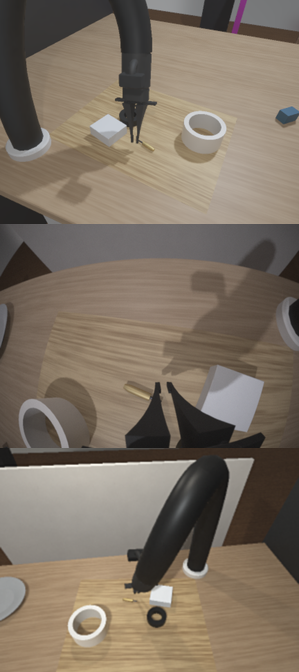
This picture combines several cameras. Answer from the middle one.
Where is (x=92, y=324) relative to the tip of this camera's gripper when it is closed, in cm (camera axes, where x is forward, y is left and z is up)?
(5.1, 9.6, 6.7)

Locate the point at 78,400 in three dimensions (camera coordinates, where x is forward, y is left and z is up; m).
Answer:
(0.164, 0.096, -0.087)

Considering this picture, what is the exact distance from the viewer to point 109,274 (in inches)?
8.64

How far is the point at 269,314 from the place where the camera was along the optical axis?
16.7 centimetres

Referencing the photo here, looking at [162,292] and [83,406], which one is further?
[162,292]

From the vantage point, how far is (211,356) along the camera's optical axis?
0.533ft

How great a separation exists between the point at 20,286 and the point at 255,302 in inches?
20.99

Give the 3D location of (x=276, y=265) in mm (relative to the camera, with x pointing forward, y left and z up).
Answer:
(427, -598, 331)

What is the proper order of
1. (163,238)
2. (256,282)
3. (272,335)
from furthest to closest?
(163,238)
(256,282)
(272,335)

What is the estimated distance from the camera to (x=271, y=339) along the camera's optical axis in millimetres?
156

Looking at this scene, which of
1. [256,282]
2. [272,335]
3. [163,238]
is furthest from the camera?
[163,238]

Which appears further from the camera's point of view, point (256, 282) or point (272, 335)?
point (256, 282)

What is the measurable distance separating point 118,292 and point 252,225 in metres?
0.530

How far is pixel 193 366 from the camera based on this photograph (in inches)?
6.38

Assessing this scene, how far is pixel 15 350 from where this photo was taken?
20.4cm

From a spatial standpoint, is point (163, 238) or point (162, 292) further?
point (163, 238)

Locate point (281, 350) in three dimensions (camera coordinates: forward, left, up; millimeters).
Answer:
(149, -196, -22)

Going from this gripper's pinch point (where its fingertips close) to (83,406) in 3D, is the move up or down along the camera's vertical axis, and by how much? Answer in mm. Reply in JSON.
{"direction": "down", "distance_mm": 44}

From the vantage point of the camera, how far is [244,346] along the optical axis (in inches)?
6.29

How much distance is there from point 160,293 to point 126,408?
0.159 meters

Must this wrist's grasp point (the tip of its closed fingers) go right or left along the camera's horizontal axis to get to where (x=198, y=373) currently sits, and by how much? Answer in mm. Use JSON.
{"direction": "right", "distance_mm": 43}

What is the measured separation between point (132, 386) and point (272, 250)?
70.6cm

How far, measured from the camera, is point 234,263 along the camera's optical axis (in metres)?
0.508

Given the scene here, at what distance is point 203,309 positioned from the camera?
0.596 ft

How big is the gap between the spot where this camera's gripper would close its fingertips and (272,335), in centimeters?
17.7

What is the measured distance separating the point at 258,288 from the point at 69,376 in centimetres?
32.5

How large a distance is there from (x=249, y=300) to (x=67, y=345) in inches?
11.15
